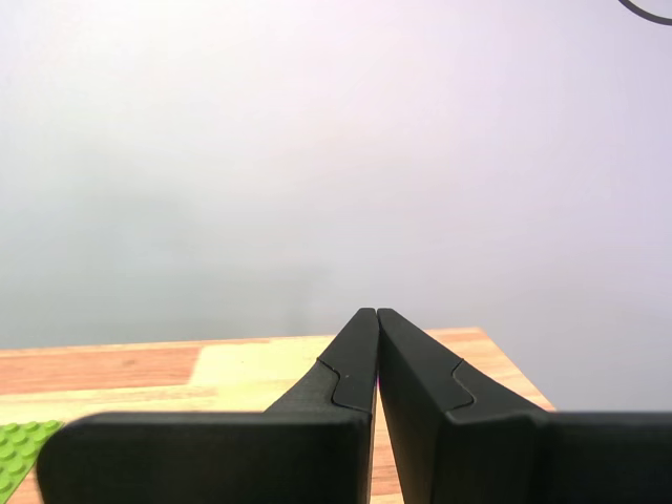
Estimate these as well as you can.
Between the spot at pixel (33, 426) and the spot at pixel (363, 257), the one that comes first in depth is the spot at pixel (33, 426).
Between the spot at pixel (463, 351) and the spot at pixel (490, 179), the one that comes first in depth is the spot at pixel (463, 351).
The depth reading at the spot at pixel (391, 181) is 1017 mm.
